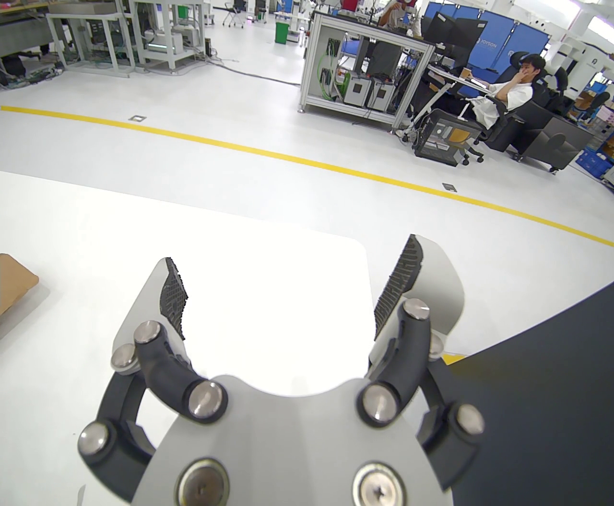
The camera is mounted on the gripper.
point (81,317) vs point (504,33) farther: Point (504,33)
foreground pick, point (326,263) vs point (163,77): Point (326,263)
point (386,259) depth: 1.36 metres
point (326,323) camera depth: 0.33 metres
depth at point (339,37): 2.15 metres
